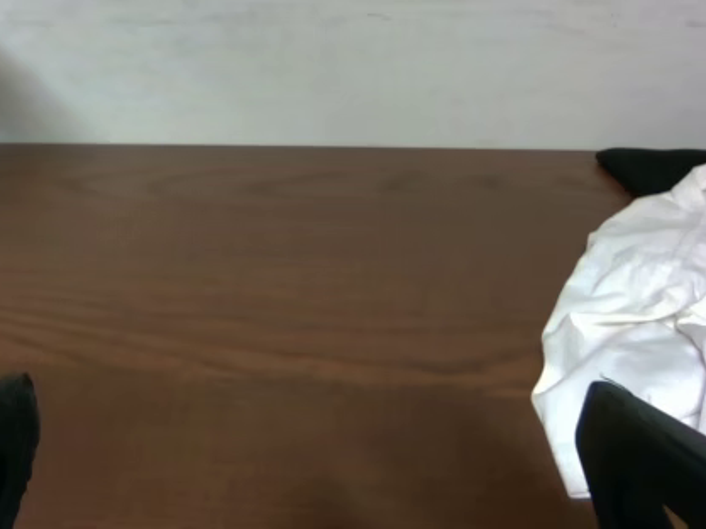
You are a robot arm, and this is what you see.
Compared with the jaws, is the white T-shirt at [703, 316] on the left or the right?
right
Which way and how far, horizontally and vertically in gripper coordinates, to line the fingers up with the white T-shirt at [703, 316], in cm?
24.3 cm right; 12.1 cm down
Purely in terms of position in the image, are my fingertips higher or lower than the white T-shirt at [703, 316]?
lower
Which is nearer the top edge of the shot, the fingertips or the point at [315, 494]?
the fingertips
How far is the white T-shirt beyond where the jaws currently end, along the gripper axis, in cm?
about 21.2 cm
